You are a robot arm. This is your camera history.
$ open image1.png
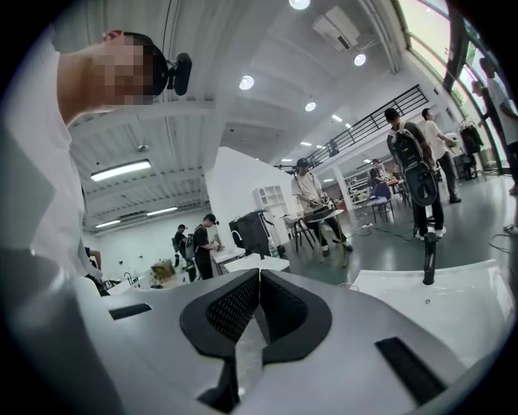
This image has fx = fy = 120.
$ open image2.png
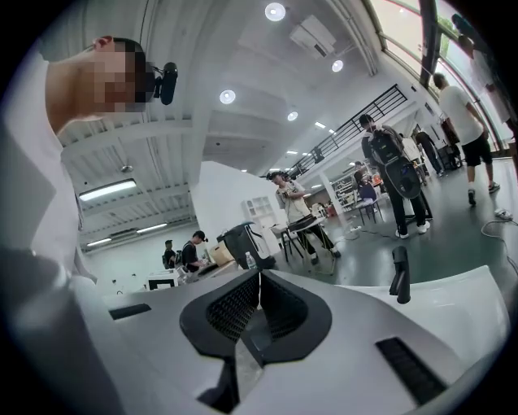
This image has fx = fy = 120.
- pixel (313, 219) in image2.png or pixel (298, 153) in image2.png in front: Pixel (313, 219) in image2.png
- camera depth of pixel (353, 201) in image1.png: 4.81 meters
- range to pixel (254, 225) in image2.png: 2.52 meters
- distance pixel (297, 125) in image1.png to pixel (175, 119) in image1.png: 6.68 meters
